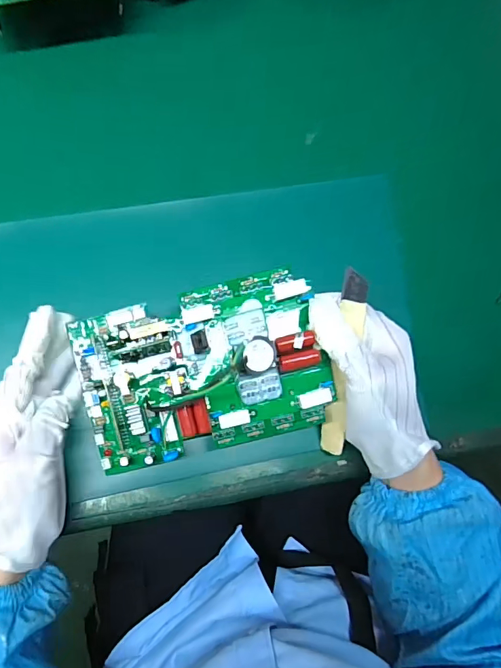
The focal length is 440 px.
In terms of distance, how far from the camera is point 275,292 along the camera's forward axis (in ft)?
1.09

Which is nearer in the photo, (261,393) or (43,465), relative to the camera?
(43,465)

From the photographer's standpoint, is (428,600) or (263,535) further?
(263,535)

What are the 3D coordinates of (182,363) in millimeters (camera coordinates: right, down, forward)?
(-51, 25, 324)

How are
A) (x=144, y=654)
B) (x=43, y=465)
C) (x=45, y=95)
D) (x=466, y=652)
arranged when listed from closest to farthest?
(x=43, y=465) < (x=466, y=652) < (x=144, y=654) < (x=45, y=95)

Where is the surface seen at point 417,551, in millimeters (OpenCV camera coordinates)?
(119, 159, 312)

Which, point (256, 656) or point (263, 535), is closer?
point (256, 656)

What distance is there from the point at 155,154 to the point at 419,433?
1.106 feet

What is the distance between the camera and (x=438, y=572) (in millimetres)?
306

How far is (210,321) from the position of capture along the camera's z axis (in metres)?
0.33

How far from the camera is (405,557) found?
314 millimetres

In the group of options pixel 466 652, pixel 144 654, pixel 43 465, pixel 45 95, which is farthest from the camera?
pixel 45 95

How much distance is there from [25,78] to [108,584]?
1.674 feet

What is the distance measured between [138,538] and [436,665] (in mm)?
316

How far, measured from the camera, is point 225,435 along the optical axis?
1.048 feet

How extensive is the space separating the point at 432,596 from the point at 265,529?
0.20 meters

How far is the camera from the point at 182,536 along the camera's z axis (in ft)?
1.59

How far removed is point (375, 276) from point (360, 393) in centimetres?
14.6

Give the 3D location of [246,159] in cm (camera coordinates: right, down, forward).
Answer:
(-0.9, -14.8, 44.2)

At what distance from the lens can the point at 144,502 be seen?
12.63 inches

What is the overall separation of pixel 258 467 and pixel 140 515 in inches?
4.08

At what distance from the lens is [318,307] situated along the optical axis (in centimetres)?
33.2

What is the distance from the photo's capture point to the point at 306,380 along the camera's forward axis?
332 mm
